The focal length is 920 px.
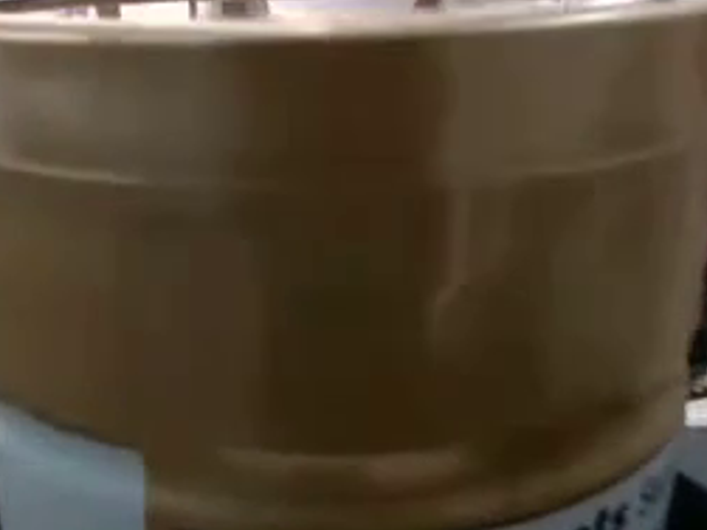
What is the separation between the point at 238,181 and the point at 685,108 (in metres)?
0.027

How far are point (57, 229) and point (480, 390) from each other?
27mm

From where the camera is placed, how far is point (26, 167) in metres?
0.052

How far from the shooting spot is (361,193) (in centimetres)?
5.0

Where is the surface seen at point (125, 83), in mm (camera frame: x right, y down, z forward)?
(-13, -10, 49)

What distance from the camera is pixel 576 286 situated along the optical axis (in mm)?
57

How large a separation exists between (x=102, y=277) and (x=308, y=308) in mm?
12

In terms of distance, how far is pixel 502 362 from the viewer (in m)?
0.056

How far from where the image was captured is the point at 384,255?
0.052 m

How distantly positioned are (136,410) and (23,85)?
0.069 feet

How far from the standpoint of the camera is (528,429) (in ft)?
0.193

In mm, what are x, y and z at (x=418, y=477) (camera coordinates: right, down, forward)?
(4, 13, 57)

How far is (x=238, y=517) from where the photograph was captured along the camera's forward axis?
5.6 centimetres

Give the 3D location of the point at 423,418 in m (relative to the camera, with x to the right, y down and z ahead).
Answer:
(0.004, 0.009, 0.056)

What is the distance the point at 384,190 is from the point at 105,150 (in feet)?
0.052

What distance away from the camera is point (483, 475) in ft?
0.190

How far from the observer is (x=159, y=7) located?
0.085 metres
